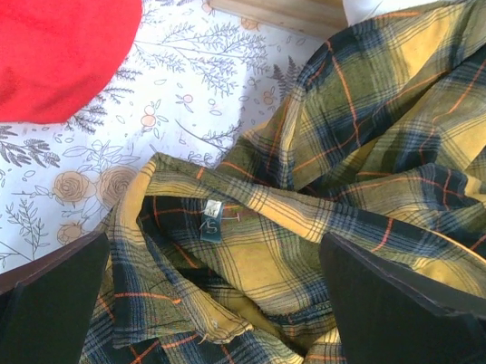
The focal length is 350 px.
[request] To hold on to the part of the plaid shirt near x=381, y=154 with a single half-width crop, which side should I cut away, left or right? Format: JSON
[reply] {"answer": "left"}
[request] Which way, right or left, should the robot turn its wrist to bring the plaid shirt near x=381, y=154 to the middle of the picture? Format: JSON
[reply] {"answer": "right"}
